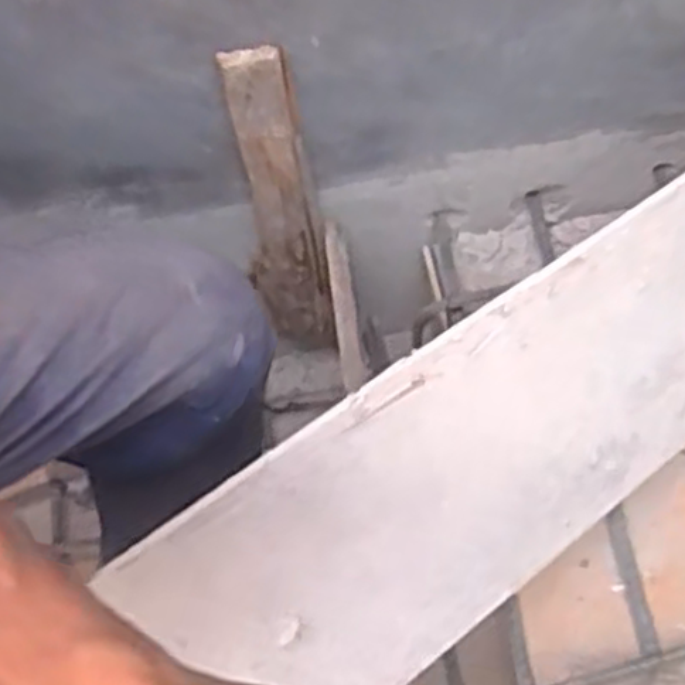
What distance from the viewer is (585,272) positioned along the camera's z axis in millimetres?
624

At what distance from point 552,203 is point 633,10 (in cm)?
27.5

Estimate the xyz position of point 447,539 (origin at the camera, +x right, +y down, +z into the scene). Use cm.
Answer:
(7.4, 13.3, 71.5)

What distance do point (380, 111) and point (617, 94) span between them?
21.9 cm

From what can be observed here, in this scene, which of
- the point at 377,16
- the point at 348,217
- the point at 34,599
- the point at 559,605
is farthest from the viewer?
the point at 348,217

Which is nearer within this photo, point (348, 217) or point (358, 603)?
point (358, 603)

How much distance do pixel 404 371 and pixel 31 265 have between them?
222mm

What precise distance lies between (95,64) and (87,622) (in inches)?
19.95

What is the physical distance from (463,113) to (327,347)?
411mm

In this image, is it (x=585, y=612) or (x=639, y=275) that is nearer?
(x=639, y=275)

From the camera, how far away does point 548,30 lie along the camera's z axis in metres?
0.789

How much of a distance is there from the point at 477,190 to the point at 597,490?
0.334 meters

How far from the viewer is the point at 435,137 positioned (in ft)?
2.942

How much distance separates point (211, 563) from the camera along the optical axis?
23.43 inches

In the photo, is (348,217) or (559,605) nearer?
(559,605)

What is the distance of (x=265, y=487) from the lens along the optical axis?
1.940 feet

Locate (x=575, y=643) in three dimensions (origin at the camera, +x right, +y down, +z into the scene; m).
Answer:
(0.193, 0.244, 0.858)

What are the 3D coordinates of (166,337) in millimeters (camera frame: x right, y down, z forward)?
(-105, -5, 627)

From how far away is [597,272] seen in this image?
0.634 m

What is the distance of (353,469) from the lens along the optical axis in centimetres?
61.9

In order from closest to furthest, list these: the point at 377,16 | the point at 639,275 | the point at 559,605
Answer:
1. the point at 639,275
2. the point at 377,16
3. the point at 559,605

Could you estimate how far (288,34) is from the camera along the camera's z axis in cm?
75.8

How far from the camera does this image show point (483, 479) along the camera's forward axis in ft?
2.296
